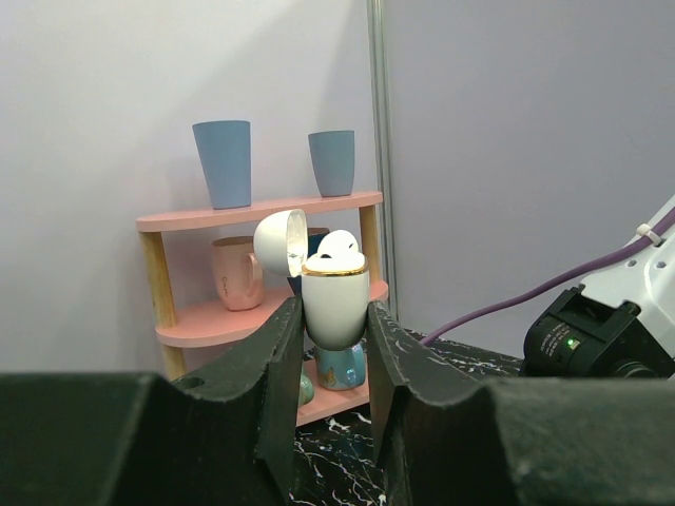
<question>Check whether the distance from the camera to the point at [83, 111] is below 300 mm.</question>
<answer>No</answer>
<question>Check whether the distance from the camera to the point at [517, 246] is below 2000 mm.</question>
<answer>Yes</answer>
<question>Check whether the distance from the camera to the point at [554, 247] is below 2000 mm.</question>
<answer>Yes</answer>
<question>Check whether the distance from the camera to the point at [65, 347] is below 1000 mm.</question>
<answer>Yes</answer>
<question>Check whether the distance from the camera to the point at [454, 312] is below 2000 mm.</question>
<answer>Yes</answer>
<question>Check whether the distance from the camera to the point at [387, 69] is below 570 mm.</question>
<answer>No</answer>
